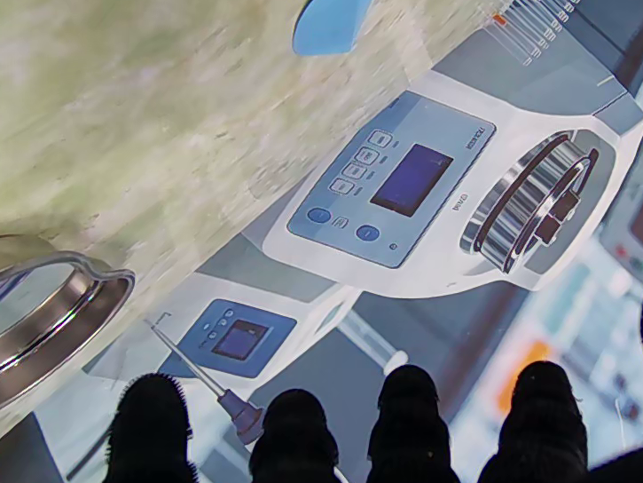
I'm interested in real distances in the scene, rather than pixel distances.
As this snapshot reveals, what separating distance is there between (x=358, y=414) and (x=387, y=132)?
1.332ft

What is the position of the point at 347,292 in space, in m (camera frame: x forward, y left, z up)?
(0.634, -0.036, -0.066)

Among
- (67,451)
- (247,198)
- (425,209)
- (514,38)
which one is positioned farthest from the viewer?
(514,38)

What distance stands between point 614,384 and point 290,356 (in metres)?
0.47

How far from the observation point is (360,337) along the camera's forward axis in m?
0.61

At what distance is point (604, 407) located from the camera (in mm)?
636

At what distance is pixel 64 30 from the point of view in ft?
0.51

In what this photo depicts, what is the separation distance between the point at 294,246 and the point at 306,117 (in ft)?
0.81

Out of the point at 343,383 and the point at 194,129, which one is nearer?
the point at 194,129

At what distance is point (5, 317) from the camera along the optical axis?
0.28 meters

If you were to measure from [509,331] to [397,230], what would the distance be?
212mm

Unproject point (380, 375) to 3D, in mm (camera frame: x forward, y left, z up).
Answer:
(602, -76, -166)

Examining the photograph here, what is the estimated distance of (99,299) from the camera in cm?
33.0

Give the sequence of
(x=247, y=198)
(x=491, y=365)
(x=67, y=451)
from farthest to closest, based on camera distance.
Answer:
1. (x=491, y=365)
2. (x=67, y=451)
3. (x=247, y=198)

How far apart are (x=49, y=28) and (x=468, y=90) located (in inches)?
29.66

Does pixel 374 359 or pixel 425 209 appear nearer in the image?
pixel 374 359

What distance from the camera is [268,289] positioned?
622 mm

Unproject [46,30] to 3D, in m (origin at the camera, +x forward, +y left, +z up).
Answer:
(0.151, 0.078, 0.060)

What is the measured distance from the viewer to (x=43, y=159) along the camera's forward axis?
0.20 meters

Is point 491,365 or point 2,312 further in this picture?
point 491,365

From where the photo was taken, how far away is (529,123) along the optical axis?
31.40 inches

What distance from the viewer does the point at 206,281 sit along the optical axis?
2.013 feet

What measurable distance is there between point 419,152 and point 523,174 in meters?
0.18
